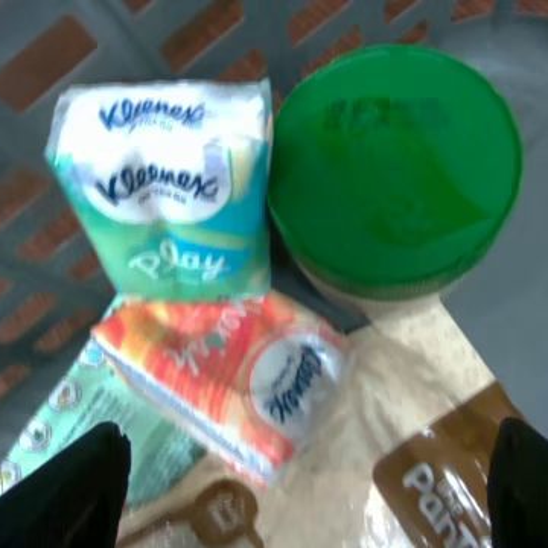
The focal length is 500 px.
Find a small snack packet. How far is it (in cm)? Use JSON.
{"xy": [236, 364], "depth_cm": 15.7}
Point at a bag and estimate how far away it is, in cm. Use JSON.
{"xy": [159, 149], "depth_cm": 11.5}
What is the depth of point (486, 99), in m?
0.12
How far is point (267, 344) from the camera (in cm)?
16.0
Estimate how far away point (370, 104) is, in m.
0.13
